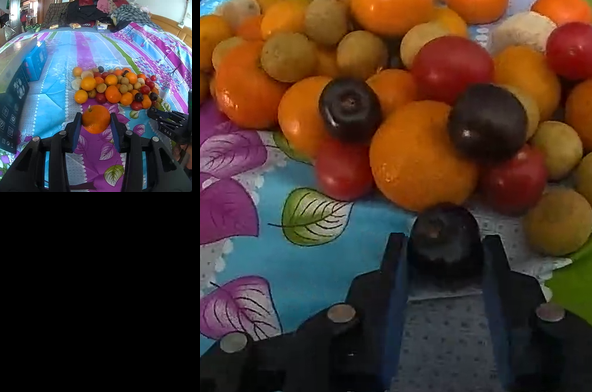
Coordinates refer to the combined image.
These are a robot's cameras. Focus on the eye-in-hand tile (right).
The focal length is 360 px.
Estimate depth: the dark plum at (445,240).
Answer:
I'd say 11.1 centimeters.
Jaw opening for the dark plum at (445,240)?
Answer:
I'd say 2.3 centimeters.
